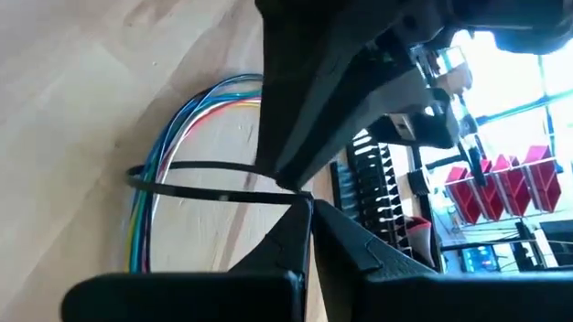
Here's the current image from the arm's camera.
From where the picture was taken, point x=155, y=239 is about 16.3 cm away.
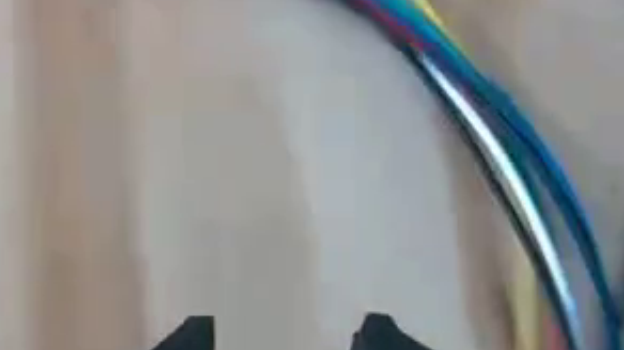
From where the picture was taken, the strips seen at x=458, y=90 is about 18.8 cm away.
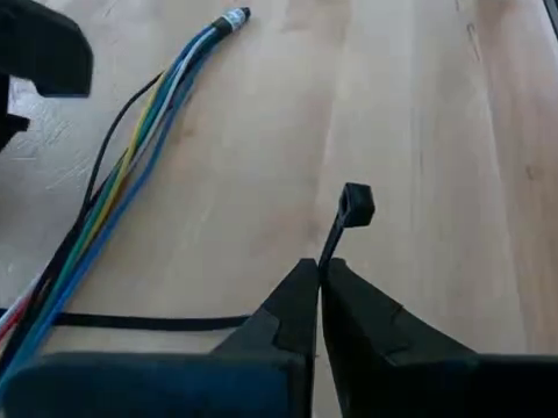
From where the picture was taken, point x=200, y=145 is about 19.6 cm away.
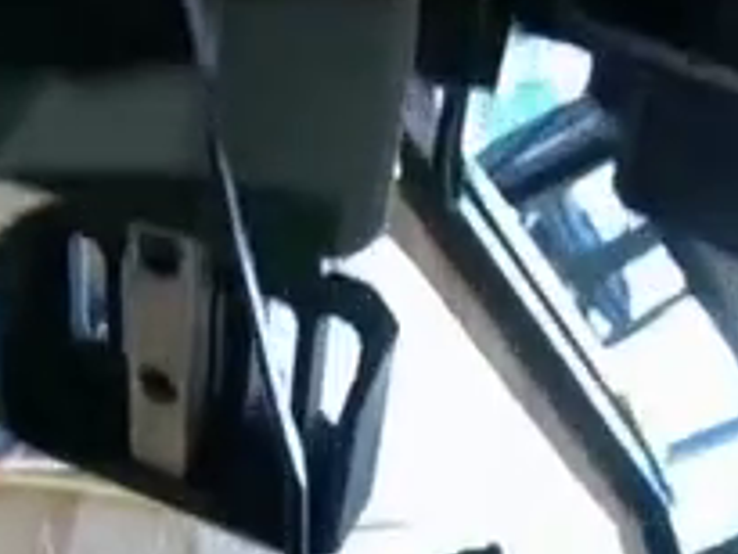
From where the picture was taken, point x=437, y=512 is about 42.8 cm away.
